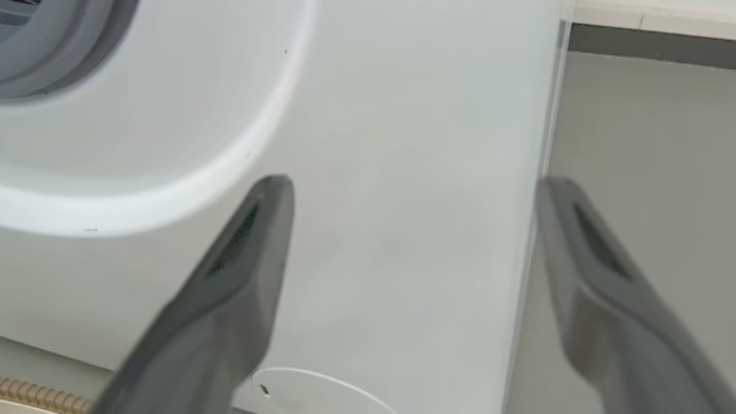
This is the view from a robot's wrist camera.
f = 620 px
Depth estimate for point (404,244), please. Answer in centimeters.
26.3 centimeters
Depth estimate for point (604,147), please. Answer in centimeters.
69.6 centimeters
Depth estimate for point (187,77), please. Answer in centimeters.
25.8 centimeters
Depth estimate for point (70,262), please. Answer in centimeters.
38.1 centimeters
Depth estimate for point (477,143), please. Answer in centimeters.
20.6 centimeters
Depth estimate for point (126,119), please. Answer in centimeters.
29.4 centimeters
